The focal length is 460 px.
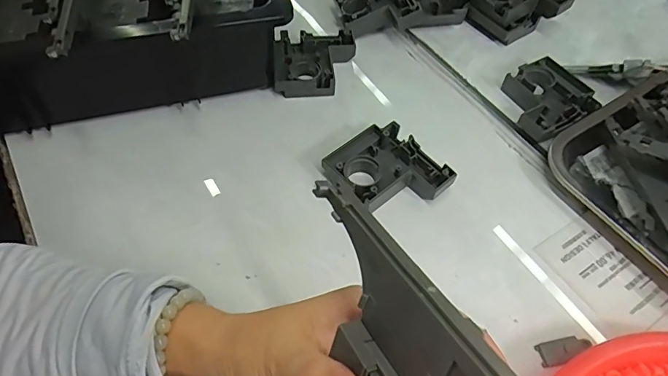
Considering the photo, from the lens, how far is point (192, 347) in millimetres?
219

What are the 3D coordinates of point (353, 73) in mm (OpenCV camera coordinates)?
(19, -115, 459)

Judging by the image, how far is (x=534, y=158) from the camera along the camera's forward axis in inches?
16.22

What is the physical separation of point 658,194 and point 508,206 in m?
0.109

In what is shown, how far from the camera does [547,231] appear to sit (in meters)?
0.367

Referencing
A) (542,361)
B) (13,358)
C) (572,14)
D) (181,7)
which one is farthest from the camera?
(572,14)

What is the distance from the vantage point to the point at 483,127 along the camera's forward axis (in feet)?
1.392

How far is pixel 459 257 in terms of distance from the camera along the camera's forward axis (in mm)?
353

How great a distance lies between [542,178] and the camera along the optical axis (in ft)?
1.305

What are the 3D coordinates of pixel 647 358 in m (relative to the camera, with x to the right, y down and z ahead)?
(0.198, 0.108, 0.287)

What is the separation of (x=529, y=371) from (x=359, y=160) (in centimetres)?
19.5

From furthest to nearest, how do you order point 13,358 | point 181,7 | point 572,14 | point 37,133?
point 572,14 → point 37,133 → point 181,7 → point 13,358

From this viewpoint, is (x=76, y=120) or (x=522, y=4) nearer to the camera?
(x=76, y=120)

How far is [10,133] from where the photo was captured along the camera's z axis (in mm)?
400

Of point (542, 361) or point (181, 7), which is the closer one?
point (542, 361)

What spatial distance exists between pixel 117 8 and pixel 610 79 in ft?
1.567

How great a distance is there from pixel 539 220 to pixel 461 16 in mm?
256

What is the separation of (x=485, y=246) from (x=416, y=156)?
0.304 ft

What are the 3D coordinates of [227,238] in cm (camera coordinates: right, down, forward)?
(-8.4, 4.0, 35.7)

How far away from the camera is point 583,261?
352mm

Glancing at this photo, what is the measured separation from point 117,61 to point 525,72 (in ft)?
1.209

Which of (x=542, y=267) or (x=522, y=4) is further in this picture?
(x=522, y=4)

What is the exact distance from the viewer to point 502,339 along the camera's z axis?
0.317m
